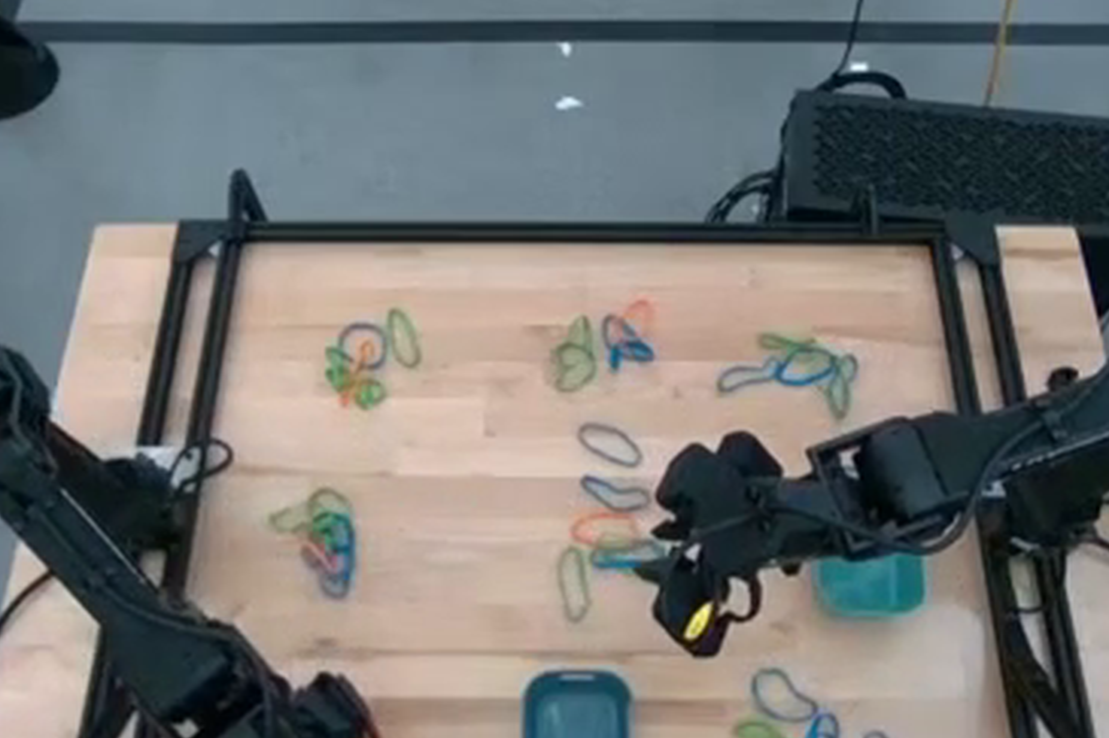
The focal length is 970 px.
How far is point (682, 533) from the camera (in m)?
0.701
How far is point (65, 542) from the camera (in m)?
0.648
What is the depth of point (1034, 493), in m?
0.885
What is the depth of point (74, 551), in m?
0.650
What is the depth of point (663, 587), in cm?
71.3
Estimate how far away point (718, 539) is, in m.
0.636
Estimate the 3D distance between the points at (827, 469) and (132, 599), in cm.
48.2
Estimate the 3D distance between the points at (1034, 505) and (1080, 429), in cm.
29.5
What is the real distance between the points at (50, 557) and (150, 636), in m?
0.085
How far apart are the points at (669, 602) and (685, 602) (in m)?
0.011
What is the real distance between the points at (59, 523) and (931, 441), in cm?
58.0
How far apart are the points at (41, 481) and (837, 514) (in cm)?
52.7
